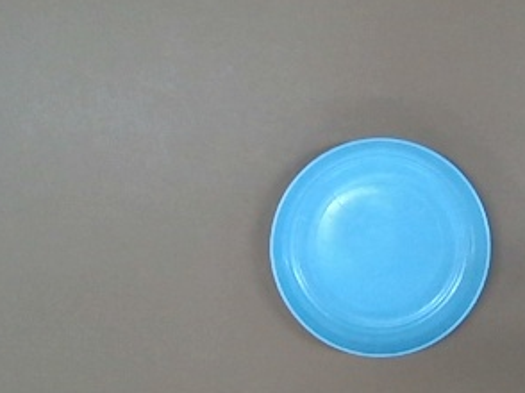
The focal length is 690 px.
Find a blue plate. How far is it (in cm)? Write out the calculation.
Location: (381, 247)
Edges: (268, 247), (491, 247)
Span in the image = 491 - 268 = 223 px
Physical span ≈ 20.2 cm
Depth = focal length · physical span / span in the image = 690 · 20.2 / 223 = 62.5 cm
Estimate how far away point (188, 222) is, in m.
0.646
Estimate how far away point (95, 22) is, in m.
0.632
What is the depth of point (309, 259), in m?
0.645
